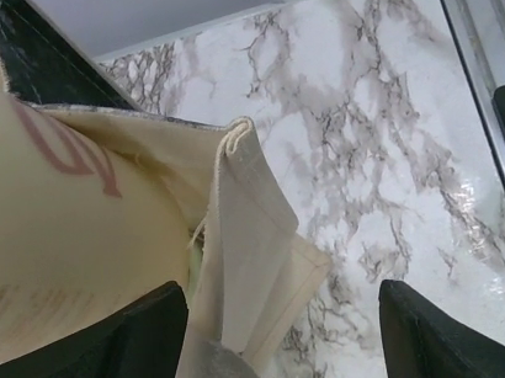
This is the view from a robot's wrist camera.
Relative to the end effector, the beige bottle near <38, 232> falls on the left.
